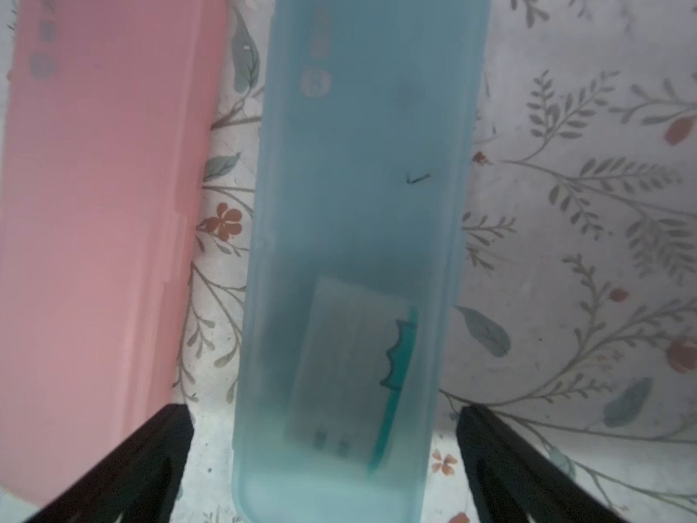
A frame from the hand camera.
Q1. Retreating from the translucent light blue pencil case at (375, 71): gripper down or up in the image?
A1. down

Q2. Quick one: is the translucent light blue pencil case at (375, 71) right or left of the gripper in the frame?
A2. right

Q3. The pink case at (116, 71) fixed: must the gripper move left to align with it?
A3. yes

